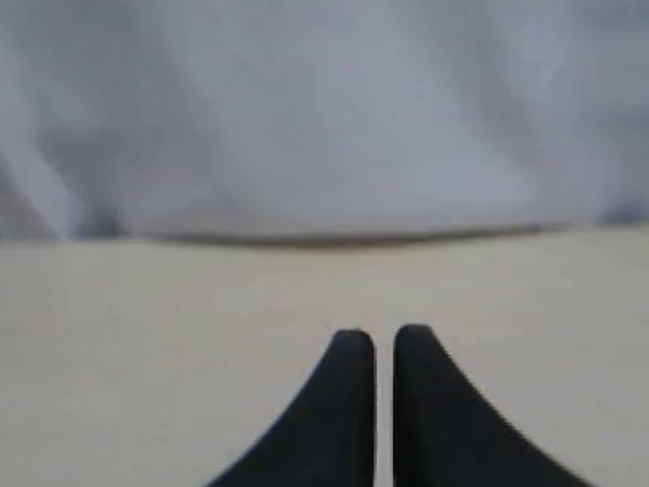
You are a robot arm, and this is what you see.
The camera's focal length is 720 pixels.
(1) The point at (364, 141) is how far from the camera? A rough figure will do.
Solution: about 0.63 m
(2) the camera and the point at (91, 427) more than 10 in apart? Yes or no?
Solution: yes
